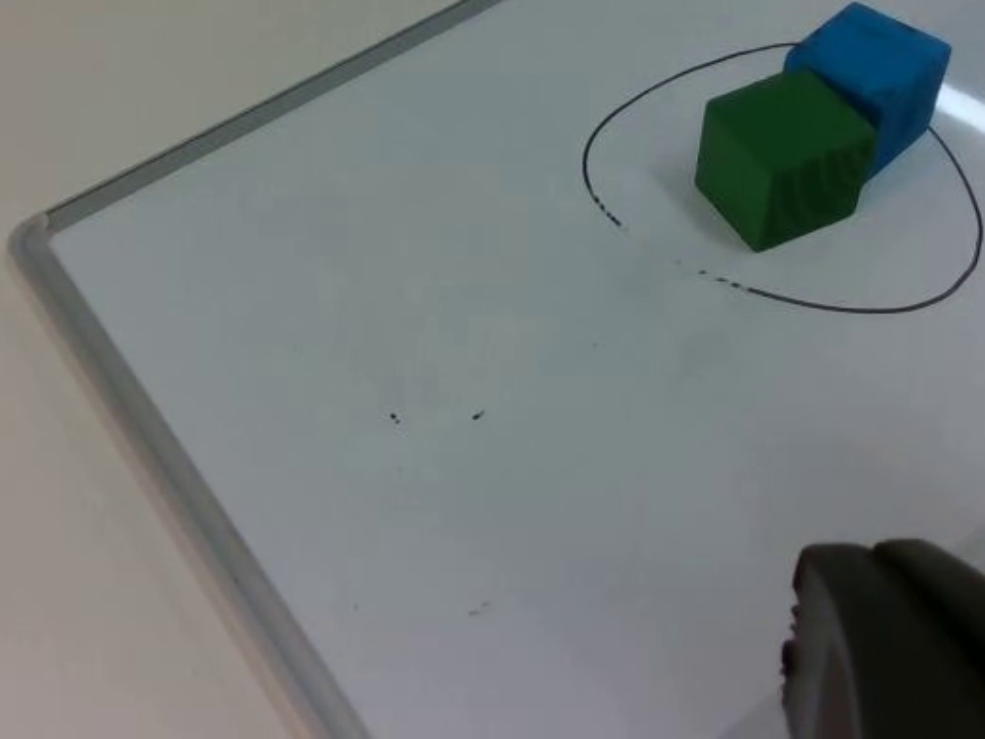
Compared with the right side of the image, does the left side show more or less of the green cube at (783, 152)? less
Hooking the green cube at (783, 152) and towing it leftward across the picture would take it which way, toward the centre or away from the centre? toward the centre
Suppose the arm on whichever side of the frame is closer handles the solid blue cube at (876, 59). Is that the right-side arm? yes
